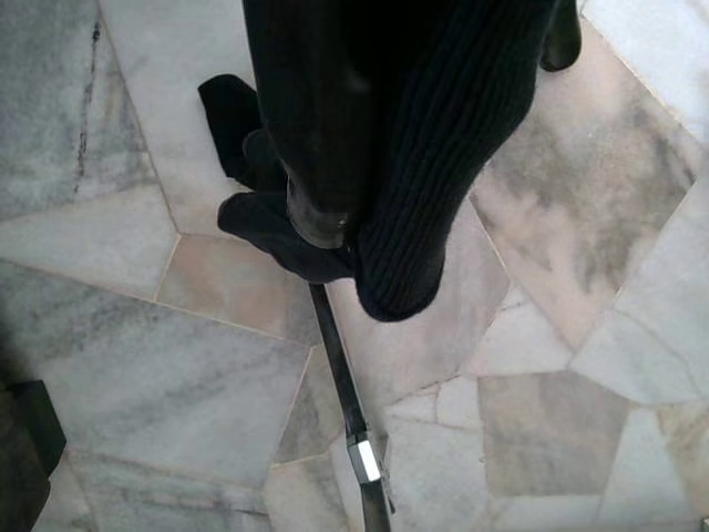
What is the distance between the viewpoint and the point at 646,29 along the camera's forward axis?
23.72 inches

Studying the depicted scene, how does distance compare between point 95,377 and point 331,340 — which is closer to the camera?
point 331,340

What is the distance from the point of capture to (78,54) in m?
0.558

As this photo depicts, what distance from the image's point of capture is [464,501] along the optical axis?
77.6 centimetres

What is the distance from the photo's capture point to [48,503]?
711mm

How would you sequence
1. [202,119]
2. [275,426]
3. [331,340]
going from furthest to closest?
[275,426] → [202,119] → [331,340]

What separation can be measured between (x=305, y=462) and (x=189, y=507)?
211mm

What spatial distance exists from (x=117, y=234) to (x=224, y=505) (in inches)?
18.86

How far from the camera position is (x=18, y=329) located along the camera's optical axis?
63.6 centimetres

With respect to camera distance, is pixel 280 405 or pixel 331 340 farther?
pixel 280 405

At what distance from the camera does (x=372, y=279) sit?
0.076 meters

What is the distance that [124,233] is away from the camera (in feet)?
2.015

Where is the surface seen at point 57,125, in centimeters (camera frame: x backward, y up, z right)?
(-57.5, 19.3, -39.2)

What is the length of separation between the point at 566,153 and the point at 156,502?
0.852 metres

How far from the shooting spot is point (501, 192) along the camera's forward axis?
0.643 meters

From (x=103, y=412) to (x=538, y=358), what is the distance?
2.286 feet

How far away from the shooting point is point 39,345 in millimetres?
644

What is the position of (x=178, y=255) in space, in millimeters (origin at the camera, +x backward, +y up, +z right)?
(-627, 25, -251)

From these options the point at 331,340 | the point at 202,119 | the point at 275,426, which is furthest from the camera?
the point at 275,426

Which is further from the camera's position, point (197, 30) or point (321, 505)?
point (321, 505)

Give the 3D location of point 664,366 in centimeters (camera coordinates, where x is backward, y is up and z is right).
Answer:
(-74.2, -15.9, 52.6)

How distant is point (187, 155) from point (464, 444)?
0.630 m

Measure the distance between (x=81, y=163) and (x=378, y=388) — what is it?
0.537 metres
